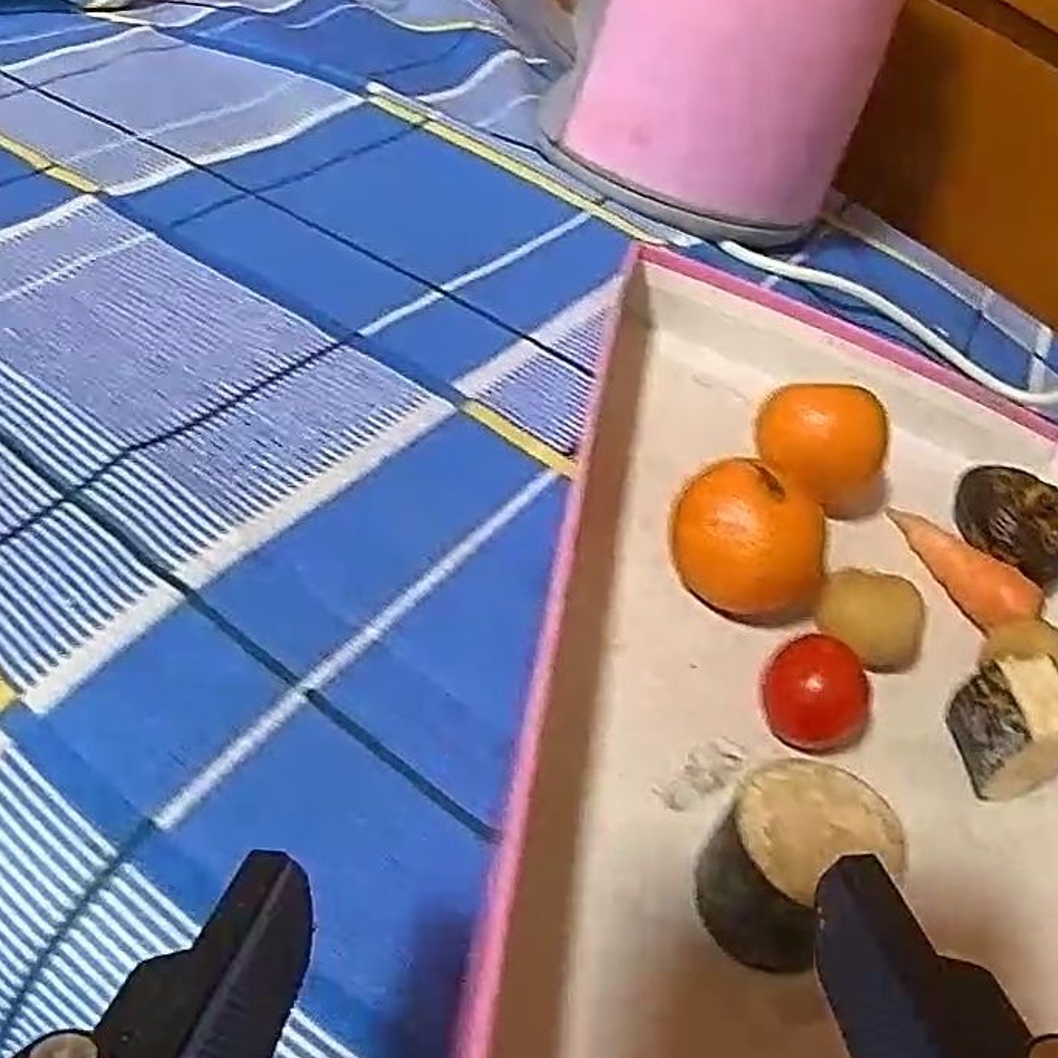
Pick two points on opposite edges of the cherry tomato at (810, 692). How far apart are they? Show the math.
Real size ~ 2.6 cm
Opposite edges: (760, 692), (870, 692)
Size in pixels = 870 - 760 = 110 px
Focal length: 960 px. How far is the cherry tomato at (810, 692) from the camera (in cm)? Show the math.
Distance from the camera = focal length * real size / size in pixels = 960 * 2.6 / 110 = 22.7 cm
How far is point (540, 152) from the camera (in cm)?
41.1
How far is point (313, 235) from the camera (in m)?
0.319
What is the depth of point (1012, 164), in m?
0.471
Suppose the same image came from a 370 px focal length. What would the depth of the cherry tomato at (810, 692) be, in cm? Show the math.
Distance from the camera = focal length * real size / size in pixels = 370 * 2.6 / 110 = 8.7 cm
